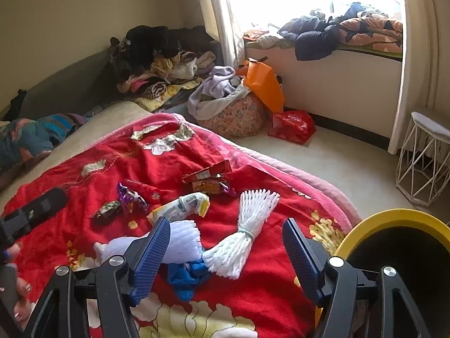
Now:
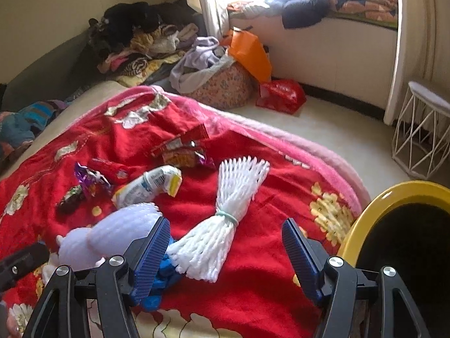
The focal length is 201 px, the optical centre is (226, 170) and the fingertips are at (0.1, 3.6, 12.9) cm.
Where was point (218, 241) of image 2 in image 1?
[240, 250]
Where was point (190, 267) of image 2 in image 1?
[221, 266]
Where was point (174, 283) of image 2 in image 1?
[206, 280]
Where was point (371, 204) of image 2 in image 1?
[356, 227]
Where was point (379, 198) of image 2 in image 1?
[363, 223]
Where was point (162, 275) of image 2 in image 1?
[195, 274]
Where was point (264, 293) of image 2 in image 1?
[272, 291]
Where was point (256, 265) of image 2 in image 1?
[266, 269]
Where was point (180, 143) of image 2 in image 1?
[208, 174]
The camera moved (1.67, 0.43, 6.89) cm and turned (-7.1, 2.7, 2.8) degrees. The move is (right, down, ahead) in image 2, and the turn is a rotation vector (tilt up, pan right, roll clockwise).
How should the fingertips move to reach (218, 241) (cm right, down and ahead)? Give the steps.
Same point in image 1: (240, 250)
Lens distortion: too large to triangulate
Estimated depth ≈ 16.3 cm
Right of the camera ≈ -0.7 cm
Down from the camera ≈ 6.0 cm
Offset = (right, down, depth) - fingertips = (-0.7, 6.0, 16.3) - (0.1, 3.6, 12.9) = (-0.8, 2.4, 3.4) cm
If I closed now, would that point be between the fingertips? no
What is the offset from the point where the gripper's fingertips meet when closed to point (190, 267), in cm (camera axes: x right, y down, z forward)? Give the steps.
Same point in image 1: (221, 266)
Lens distortion: too large to triangulate
Estimated depth ≈ 14.5 cm
Right of the camera ≈ -2.9 cm
Down from the camera ≈ 7.7 cm
Offset = (right, down, depth) - fingertips = (-2.9, 7.7, 14.5) - (0.1, 3.6, 12.9) = (-3.0, 4.1, 1.6) cm
If I closed now, would that point be between the fingertips? no
